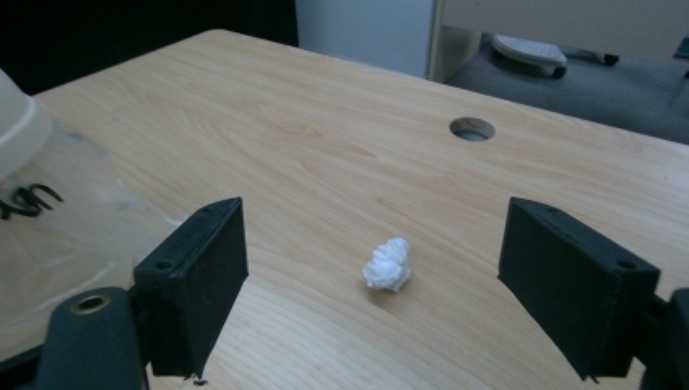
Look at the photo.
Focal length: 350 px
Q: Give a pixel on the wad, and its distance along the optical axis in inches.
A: [387, 265], 9 in
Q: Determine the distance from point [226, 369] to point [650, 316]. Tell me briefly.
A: About 9 in.
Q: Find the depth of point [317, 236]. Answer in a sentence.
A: I'd say 11 in.
